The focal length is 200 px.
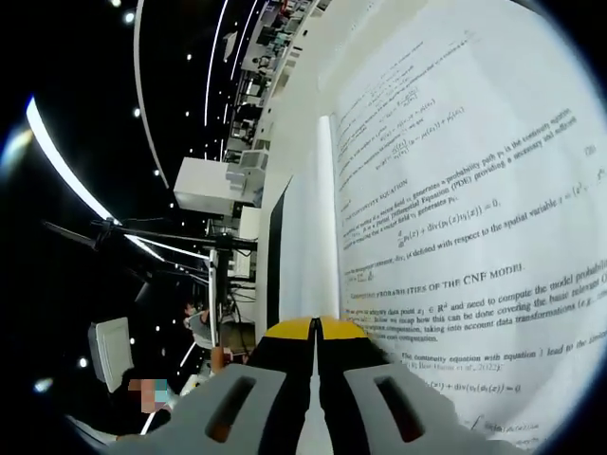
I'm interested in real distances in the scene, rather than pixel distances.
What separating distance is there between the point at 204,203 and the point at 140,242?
429.7 cm

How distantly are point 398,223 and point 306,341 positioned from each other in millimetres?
68

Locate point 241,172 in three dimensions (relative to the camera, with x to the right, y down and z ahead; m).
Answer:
(-1.313, -1.099, 3.461)

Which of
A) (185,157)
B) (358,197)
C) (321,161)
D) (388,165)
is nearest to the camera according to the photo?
(388,165)

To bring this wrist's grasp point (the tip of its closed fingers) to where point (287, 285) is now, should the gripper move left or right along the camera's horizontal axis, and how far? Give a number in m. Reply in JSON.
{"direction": "left", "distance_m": 0.033}

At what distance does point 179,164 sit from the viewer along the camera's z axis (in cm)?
387.3

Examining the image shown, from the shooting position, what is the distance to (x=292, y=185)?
11.22 inches

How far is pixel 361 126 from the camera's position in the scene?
116 mm

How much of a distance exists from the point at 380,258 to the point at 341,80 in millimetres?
207

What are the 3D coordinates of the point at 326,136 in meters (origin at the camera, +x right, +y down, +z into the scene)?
(0.013, -0.085, 0.164)

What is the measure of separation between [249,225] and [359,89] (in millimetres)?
1935

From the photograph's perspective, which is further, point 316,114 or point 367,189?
point 316,114

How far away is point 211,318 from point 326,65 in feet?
1.978

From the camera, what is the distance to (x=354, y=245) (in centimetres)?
11.2

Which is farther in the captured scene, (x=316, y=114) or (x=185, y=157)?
(x=185, y=157)

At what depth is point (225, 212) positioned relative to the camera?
452.0 cm

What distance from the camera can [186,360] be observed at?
3.687 m

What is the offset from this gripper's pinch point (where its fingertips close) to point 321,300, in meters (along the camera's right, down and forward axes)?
(0.003, -0.014, 0.009)

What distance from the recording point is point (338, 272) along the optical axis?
12.4 cm

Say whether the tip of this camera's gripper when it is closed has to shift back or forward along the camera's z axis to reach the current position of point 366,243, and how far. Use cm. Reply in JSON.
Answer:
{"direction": "back", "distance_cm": 2.5}

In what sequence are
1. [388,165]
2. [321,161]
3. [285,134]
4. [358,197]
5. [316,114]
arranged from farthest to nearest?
[285,134] > [316,114] > [321,161] > [358,197] > [388,165]

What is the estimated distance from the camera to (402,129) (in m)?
0.081

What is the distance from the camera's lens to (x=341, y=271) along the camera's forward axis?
120 millimetres

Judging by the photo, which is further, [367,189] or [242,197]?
[242,197]

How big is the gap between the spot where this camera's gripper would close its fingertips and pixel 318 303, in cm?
1.8

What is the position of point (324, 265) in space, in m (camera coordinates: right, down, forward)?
(0.009, 0.023, 0.134)

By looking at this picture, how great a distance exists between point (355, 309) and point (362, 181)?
7.2 centimetres
